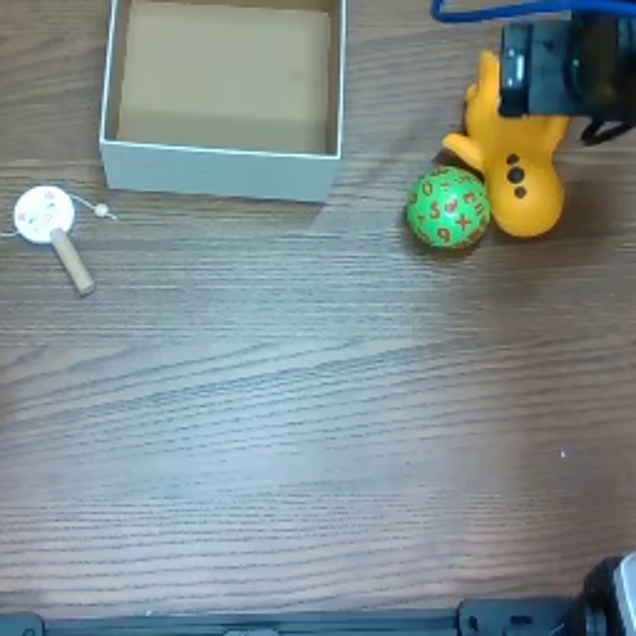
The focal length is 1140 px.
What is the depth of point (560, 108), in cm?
77.7
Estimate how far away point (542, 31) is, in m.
0.780
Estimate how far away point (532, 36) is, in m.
0.781
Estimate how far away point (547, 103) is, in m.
0.778
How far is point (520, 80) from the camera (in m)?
0.801
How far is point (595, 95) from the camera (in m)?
0.731
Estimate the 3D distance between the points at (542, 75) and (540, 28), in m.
0.033
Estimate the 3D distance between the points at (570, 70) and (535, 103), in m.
0.034
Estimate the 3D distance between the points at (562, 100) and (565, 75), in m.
0.017
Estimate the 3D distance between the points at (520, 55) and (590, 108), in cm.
6.2
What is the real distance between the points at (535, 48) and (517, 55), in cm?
2.2
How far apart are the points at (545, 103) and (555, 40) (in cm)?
4.3
